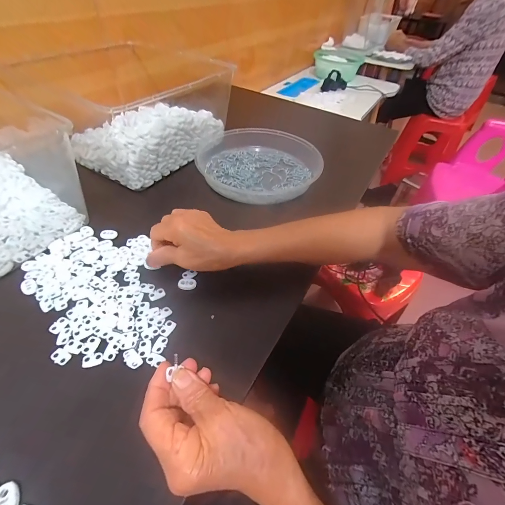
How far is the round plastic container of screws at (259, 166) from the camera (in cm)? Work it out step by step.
Edge pixels: (195, 164), (323, 164)
True size ~ 24.8 cm
Apparent size = 323 - 195 = 128 px
Focal length ~ 270 px
Depth = focal length * true size / apparent size = 270 * 24.8 / 128 = 52.3 cm
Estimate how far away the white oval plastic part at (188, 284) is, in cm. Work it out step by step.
Edge pixels: (177, 284), (196, 284)
True size ~ 2.4 cm
Apparent size = 196 - 177 = 19 px
Depth = focal length * true size / apparent size = 270 * 2.4 / 19 = 34.1 cm
